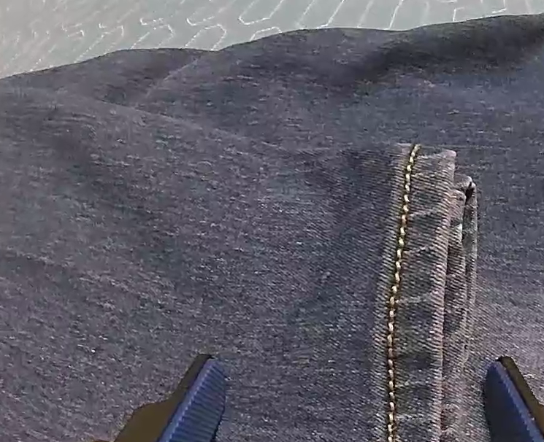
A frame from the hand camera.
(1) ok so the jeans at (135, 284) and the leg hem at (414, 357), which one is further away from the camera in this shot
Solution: jeans
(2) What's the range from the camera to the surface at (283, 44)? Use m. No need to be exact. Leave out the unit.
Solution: 0.20
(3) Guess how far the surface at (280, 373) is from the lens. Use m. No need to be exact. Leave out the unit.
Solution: 0.12
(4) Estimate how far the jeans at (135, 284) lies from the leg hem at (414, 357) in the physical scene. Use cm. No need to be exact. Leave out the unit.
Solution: 9
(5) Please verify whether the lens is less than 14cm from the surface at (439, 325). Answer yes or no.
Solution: yes
